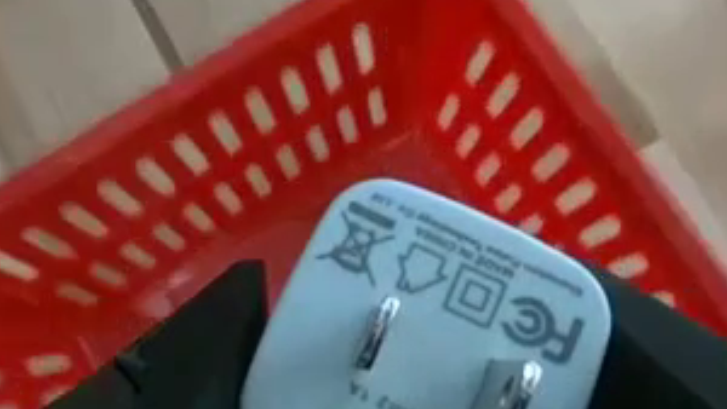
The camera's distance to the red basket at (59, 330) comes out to 6.2 inches.
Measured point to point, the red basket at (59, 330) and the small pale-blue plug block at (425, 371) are 4.0 inches apart.
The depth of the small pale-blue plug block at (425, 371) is 3.3 inches.
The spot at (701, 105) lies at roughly 7.1 inches from the camera.
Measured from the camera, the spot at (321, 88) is 5.5 inches away.
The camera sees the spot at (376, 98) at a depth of 6.1 inches.
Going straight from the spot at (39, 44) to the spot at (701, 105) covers 6.1 inches.
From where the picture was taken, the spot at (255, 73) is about 5.0 inches away.
